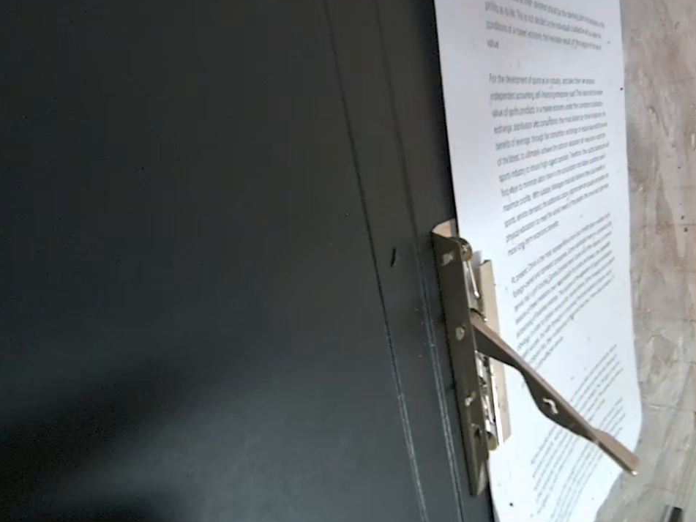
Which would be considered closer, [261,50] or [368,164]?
[261,50]

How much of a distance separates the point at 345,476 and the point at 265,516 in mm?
25

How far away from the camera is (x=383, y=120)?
143mm

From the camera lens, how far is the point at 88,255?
0.092m

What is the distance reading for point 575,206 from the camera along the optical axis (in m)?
0.251

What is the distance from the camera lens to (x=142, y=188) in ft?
0.323

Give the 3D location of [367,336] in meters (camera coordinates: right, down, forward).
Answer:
(0.006, 0.020, 0.137)

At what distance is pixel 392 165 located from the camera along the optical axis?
0.145 meters

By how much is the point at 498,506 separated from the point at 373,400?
9.2 cm

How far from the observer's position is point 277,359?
117 millimetres

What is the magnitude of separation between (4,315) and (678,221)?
22.47 inches

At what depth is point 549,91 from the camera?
0.223 m

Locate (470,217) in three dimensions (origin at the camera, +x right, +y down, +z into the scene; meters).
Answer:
(0.044, -0.014, 0.173)

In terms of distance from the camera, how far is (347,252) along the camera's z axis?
133 mm

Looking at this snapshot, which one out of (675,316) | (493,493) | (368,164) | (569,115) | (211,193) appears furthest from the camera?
(675,316)

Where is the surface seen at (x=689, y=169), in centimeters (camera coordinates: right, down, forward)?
(39.4, -10.0, 51.6)

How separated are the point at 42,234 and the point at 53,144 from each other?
1.3cm

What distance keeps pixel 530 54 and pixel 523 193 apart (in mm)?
55

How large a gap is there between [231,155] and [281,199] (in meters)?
0.014

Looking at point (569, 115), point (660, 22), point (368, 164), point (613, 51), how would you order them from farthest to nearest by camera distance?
point (660, 22) → point (613, 51) → point (569, 115) → point (368, 164)

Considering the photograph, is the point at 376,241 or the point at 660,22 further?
the point at 660,22

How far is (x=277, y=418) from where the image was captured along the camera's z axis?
0.382 ft

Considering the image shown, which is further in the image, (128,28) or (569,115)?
(569,115)
